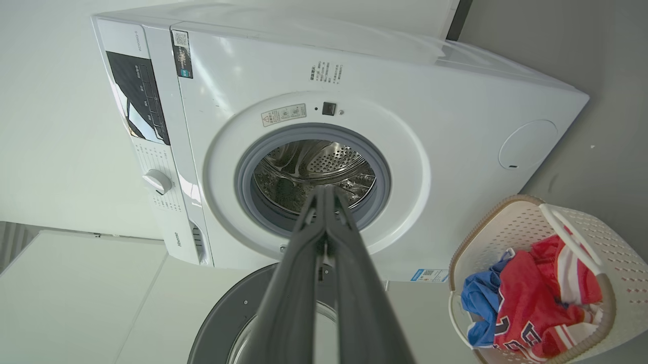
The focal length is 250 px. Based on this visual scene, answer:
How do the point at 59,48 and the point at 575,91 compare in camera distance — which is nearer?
the point at 575,91

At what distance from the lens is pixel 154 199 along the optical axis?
549mm

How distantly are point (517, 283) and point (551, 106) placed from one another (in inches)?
12.82

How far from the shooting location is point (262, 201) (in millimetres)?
619

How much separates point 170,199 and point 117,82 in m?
0.260

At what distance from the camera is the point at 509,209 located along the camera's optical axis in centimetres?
45.6

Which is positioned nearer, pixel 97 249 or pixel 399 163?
pixel 399 163

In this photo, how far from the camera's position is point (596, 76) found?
1.431 feet

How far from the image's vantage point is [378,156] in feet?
1.640

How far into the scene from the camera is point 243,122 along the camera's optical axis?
0.448 meters

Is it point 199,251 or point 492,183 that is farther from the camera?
point 199,251

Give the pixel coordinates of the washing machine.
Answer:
(324,151)

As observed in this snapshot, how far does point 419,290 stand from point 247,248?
0.732 meters

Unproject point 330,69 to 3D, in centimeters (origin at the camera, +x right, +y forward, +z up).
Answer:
(1.5, 38.1, 16.7)

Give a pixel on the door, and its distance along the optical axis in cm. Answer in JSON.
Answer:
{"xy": [238, 318], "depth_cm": 56.4}

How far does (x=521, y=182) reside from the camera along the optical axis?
0.533 m

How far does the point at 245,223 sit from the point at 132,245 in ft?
6.170

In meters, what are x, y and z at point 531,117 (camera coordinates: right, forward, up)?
(0.384, 0.442, 0.112)

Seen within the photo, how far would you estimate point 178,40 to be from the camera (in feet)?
1.168
